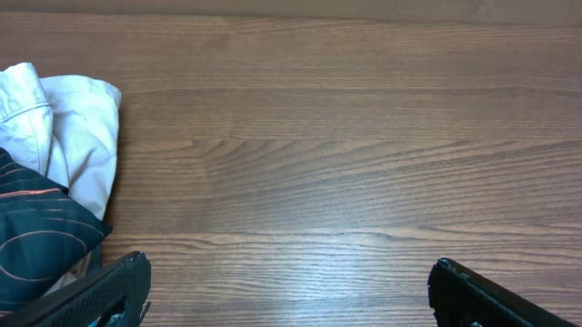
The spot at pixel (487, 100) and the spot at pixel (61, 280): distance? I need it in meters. around 0.563 metres
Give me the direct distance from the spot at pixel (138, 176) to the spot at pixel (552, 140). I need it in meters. around 0.559 metres
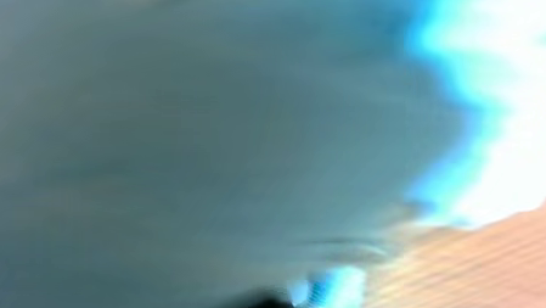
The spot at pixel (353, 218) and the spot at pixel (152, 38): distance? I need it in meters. around 0.077 metres
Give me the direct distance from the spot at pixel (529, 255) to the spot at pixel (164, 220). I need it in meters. around 0.117 metres
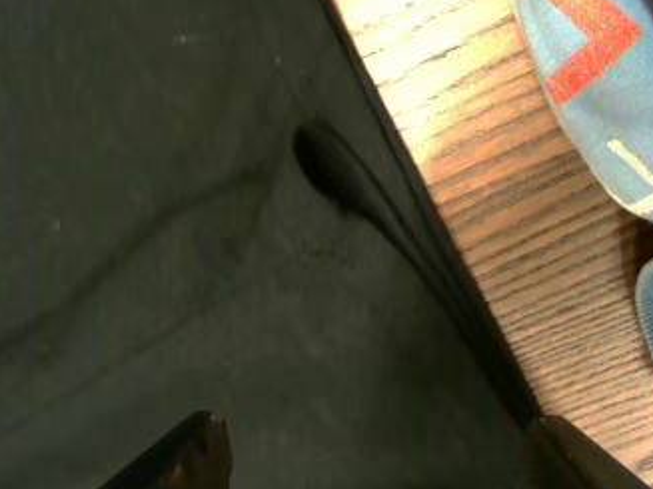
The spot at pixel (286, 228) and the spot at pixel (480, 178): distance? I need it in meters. around 0.060 metres
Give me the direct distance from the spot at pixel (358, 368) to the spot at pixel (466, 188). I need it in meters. around 0.068 metres
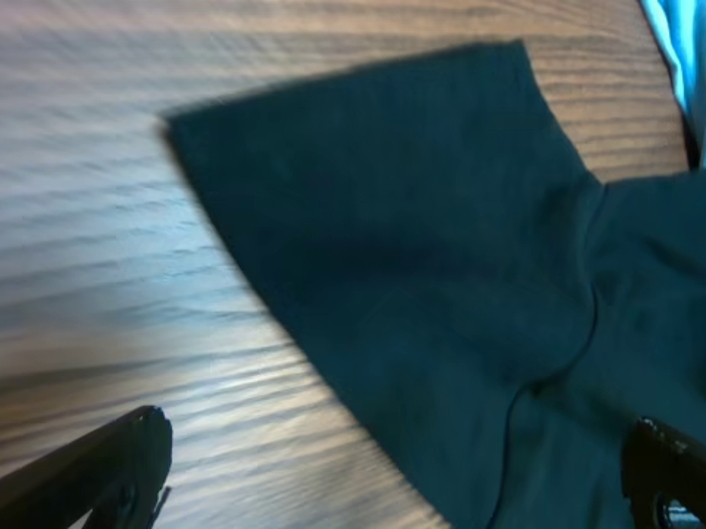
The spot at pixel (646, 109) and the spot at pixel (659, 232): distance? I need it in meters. around 0.088 metres
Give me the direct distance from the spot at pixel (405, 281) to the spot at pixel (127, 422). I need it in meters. around 0.111 metres
